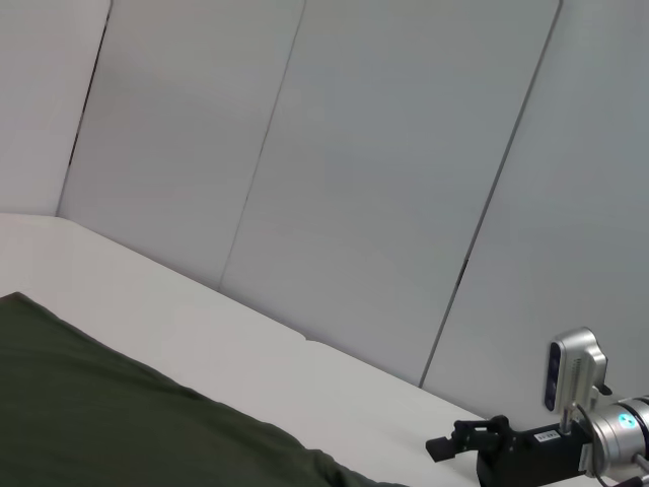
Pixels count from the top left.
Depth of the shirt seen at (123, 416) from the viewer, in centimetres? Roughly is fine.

54

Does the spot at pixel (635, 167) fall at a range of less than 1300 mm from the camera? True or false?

True

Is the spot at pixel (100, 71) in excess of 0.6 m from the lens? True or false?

True

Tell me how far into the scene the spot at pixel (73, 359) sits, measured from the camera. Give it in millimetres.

612

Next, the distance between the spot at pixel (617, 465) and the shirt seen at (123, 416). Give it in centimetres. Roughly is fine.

42

